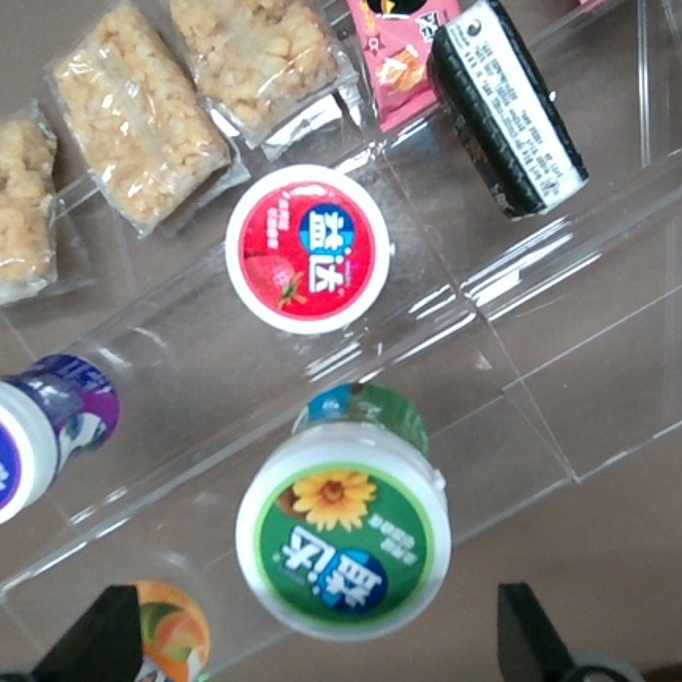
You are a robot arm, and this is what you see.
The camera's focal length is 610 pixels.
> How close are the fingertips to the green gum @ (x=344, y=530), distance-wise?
~0.016 metres
